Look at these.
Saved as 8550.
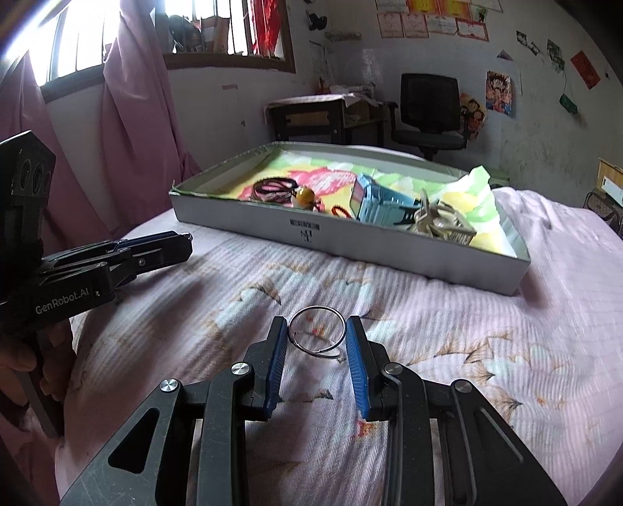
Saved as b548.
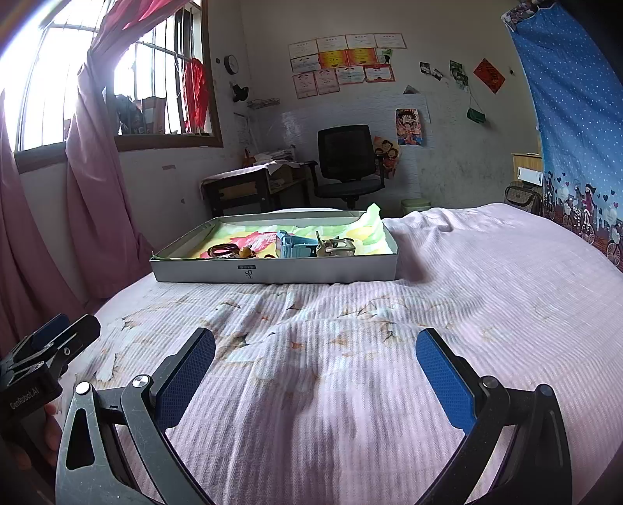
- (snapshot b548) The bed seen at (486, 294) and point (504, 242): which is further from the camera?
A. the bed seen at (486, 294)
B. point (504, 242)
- B
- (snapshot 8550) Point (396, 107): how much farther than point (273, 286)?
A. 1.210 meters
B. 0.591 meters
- A
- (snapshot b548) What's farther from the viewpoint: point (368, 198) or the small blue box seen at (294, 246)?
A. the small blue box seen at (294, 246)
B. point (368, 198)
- B
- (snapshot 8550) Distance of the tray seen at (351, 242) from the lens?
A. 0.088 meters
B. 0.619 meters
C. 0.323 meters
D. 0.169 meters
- D
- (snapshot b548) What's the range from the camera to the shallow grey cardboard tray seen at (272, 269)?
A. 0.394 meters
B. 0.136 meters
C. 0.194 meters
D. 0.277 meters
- D
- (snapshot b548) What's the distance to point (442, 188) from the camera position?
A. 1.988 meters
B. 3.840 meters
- A
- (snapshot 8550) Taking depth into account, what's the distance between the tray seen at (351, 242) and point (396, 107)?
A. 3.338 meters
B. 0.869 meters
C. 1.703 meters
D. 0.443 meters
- C
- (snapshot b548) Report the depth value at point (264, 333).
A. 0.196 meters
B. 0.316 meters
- A
